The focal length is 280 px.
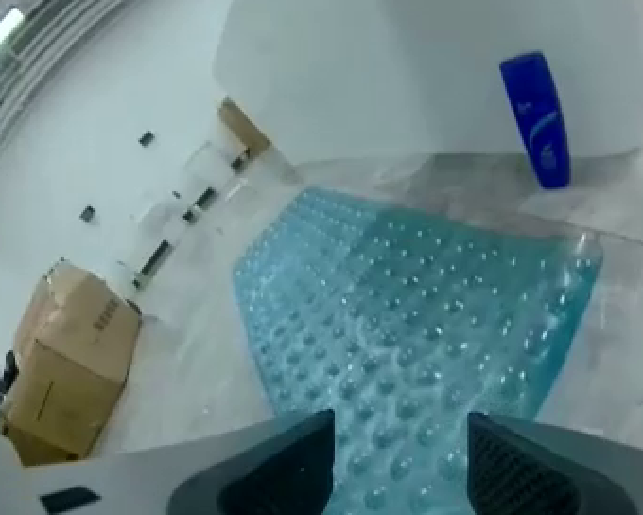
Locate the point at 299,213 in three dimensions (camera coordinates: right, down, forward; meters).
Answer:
(-0.067, -0.133, 0.875)

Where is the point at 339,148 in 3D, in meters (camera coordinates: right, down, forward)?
(0.049, -0.360, 0.926)

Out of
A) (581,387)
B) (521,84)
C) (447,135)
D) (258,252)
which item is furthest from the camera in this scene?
(258,252)

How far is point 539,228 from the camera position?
0.290 meters

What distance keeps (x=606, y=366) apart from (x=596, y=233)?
6.37 inches

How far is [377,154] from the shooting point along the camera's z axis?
2.510 feet

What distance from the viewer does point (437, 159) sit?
555 mm

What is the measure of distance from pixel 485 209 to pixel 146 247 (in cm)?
394.3

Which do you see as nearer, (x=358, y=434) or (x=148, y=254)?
(x=358, y=434)

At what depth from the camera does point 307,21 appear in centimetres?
54.7

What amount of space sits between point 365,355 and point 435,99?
1.494 ft

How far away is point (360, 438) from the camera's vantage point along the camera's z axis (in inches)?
10.98

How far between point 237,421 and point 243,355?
5.88 inches

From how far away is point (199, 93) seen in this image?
3.280 metres

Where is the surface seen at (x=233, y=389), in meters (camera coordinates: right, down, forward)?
(-0.187, 0.260, 0.556)

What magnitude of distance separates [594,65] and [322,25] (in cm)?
52.2

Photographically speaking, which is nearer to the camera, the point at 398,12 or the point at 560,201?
the point at 560,201

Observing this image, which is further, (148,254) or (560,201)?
(148,254)

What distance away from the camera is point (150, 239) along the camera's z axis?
11.476 ft

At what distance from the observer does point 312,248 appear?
65.4 centimetres

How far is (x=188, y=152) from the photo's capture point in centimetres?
344.8

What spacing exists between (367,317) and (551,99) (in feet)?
1.217

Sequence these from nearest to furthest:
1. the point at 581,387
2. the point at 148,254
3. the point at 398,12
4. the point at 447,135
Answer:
the point at 581,387 → the point at 398,12 → the point at 447,135 → the point at 148,254
